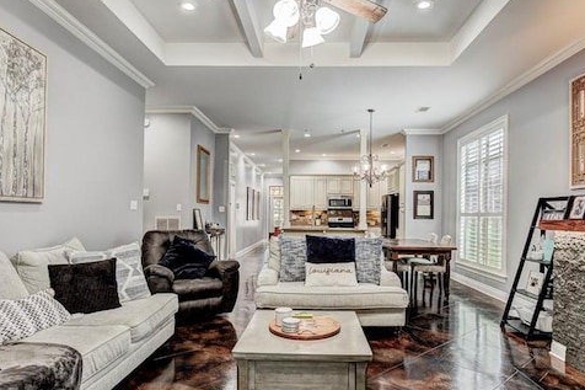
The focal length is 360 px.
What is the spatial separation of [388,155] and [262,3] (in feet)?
24.2

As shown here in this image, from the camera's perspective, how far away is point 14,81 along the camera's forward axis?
271 centimetres

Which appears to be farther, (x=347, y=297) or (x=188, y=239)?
(x=188, y=239)

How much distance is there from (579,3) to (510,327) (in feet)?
9.79

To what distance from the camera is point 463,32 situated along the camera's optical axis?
3691 millimetres

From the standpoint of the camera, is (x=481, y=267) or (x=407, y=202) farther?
(x=407, y=202)

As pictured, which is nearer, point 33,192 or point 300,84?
point 33,192

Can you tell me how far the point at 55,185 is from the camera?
319 cm

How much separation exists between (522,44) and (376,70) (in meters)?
1.45

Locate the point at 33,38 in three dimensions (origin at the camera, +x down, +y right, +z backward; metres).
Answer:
(-1.21, -2.01, -2.94)

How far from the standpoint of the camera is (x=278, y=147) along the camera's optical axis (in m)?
9.46

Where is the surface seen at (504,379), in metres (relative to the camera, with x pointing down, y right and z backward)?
(1.32, 1.51, -2.48)

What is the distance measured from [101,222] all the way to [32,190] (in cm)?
102

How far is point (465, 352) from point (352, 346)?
65.6 inches

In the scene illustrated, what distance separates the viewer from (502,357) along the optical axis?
9.45 feet

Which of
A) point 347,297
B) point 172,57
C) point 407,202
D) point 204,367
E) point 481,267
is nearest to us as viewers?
point 204,367

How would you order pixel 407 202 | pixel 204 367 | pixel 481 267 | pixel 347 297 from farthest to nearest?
pixel 407 202, pixel 481 267, pixel 347 297, pixel 204 367

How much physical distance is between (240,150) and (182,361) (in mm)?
7334

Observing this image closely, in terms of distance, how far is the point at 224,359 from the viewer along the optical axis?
284 centimetres

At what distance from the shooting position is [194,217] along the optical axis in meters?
5.93

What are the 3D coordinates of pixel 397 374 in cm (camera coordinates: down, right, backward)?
(132, 77, -257)

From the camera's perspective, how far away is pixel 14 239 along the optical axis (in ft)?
8.97

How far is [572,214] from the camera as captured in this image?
3.35 metres
